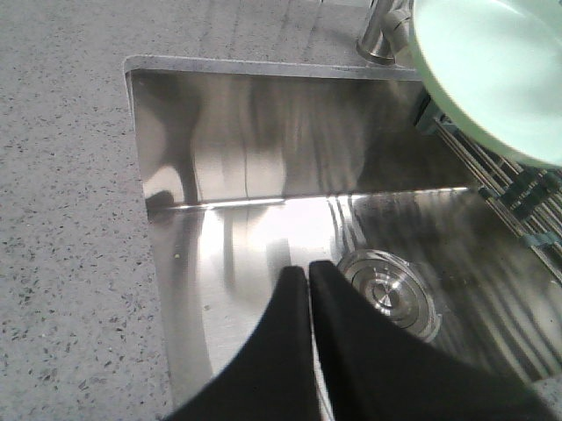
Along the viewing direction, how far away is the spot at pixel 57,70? 33.2 centimetres
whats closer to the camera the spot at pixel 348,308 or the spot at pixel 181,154 The spot at pixel 348,308
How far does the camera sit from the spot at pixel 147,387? 18.8 centimetres
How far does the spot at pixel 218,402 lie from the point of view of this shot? 6.1 centimetres
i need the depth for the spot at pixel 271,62 43.4 centimetres
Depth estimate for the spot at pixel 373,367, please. 6.7 centimetres
